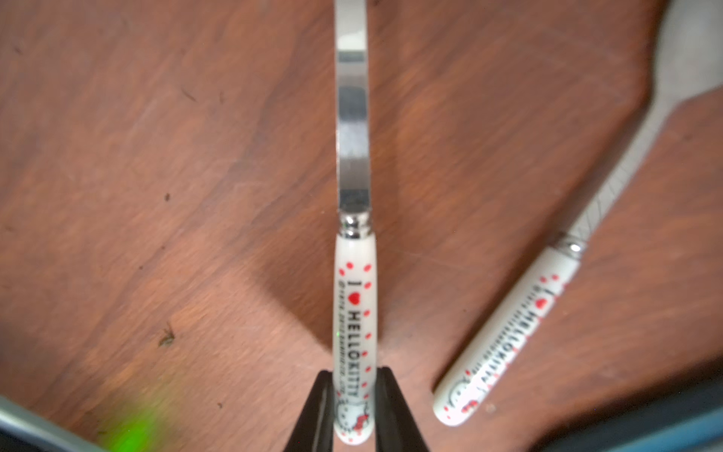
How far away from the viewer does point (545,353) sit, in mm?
105

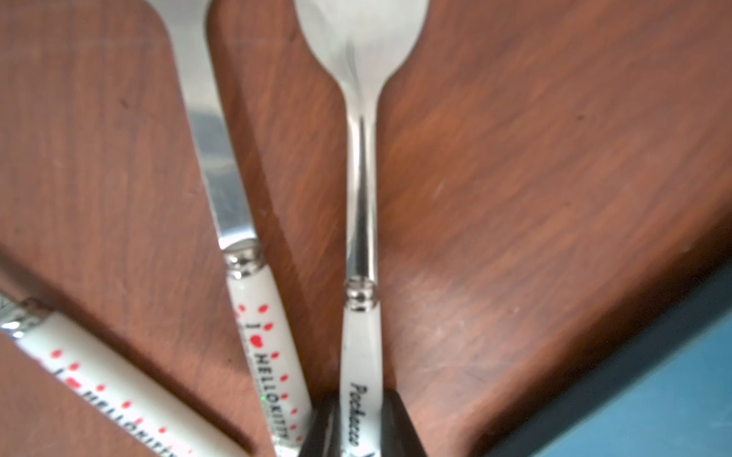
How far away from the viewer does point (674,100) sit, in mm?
57

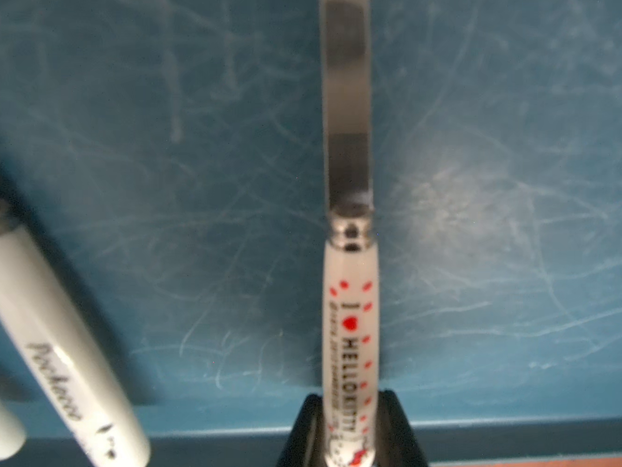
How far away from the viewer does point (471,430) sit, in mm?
121

